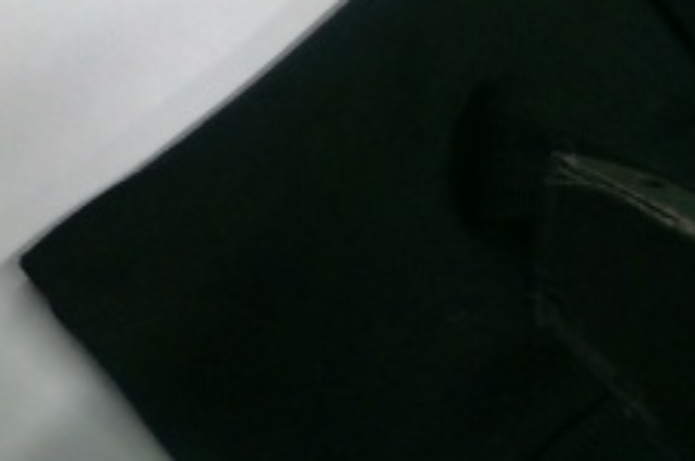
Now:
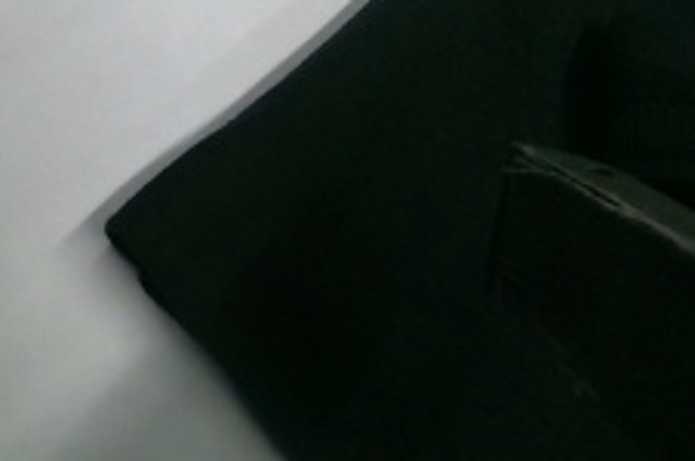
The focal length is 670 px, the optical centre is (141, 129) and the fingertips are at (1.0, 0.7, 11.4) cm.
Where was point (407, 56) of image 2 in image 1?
[301, 116]
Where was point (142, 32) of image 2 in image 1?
[70, 100]
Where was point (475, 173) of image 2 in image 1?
[358, 216]
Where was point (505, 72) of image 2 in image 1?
[393, 127]
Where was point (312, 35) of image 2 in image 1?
[220, 100]
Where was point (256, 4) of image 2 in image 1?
[173, 74]
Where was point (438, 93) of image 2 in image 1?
[328, 147]
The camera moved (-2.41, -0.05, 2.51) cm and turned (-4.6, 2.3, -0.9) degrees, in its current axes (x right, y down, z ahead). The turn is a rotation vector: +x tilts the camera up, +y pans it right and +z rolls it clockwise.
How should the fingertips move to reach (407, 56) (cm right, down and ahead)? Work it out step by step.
Match in image 1: (301, 116)
Lens distortion: small
Without the rotation = (301, 116) rotated by (4.6, -2.3, 0.9) degrees = (274, 65)
Disparity in x = 274 - 407 = -133 px
Pixels from centre = 274 - 141 = 133 px
Depth = (focal length × move right - pixels from centre × move ahead) / disparity = (670 × (-2.41) - 133 × 2.51) / (-133) = (-1614.7 - 333.83) / (-133) = -1948.53 / (-133) = 14.7 cm
Right of the camera = (x - centre x) × depth / focal length = (407 - 141) × 14.7 / 670 = 5.8 cm
Down from the camera = (y - centre y) × depth / focal length = (56 - 129) × 14.7 / 670 = -1.6 cm
From the fingertips = (right, down, depth) - fingertips = (5.8, -1.6, 14.7) - (1.0, 0.7, 11.4) = (4.8, -2.3, 3.3) cm
Between the fingers? no
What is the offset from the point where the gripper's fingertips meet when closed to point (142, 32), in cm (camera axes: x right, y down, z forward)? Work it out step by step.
Match in image 1: (70, 100)
Lens distortion: small
Without the rotation = (70, 100) rotated by (4.6, -2.3, 0.9) degrees = (43, 44)
Disparity in x = 43 - 142 = -99 px
Pixels from centre = 43 - 141 = -98 px
Depth = (focal length × move right - pixels from centre × move ahead) / disparity = (670 × (-2.41) - (-98) × 2.51) / (-99) = (-1614.7 - (-245.98)) / (-99) = -1368.72 / (-99) = 13.8 cm
Right of the camera = (x - centre x) × depth / focal length = (142 - 141) × 13.8 / 670 = 0.0 cm
Down from the camera = (y - centre y) × depth / focal length = (32 - 129) × 13.8 / 670 = -2.0 cm
From the fingertips = (right, down, depth) - fingertips = (0.0, -2.0, 13.8) - (1.0, 0.7, 11.4) = (-1.0, -2.7, 2.4) cm
Between the fingers? no
